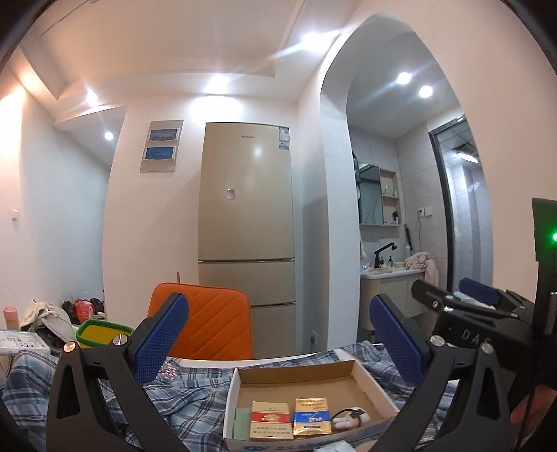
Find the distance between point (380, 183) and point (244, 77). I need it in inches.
64.2
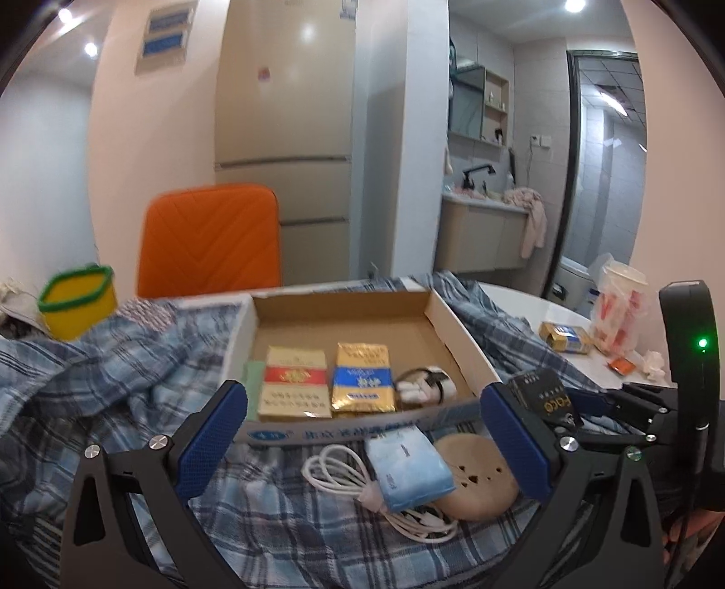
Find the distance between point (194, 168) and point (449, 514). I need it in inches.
63.2
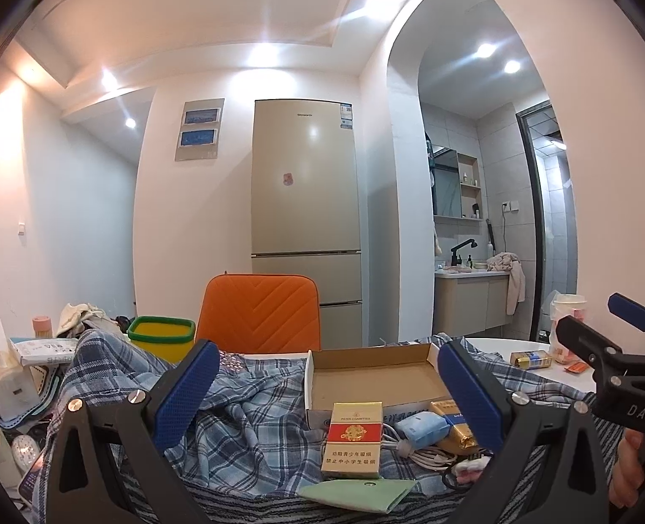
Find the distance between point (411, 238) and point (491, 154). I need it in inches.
57.7
